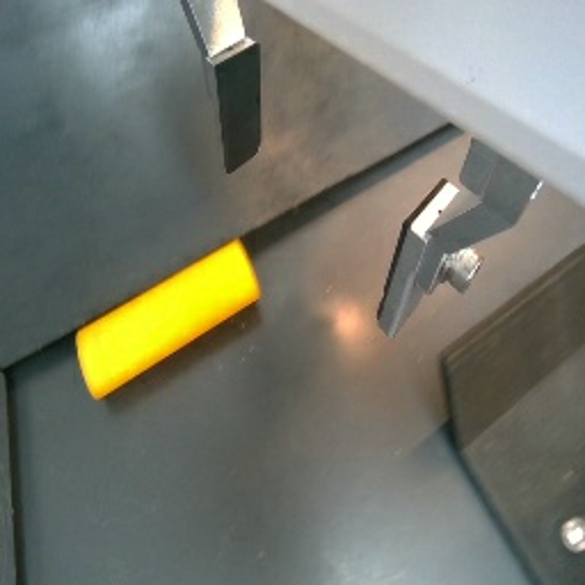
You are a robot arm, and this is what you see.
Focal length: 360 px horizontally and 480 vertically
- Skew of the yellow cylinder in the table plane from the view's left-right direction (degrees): 30
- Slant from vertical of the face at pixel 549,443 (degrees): 90
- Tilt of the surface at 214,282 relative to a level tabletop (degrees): 15
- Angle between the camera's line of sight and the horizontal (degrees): 56
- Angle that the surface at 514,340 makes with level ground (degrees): 50
